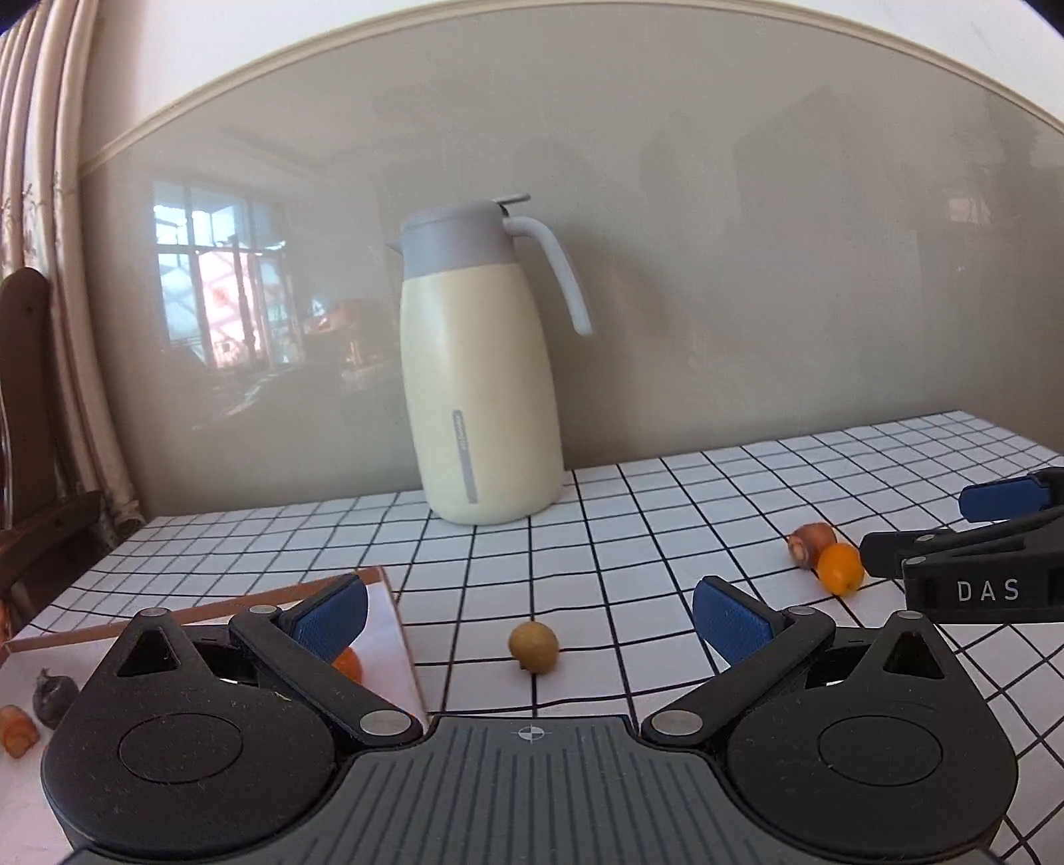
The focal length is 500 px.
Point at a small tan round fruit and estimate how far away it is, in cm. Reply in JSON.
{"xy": [533, 644], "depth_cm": 24.5}
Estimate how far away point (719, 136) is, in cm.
45.0
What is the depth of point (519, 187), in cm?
47.5
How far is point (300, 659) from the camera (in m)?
0.07
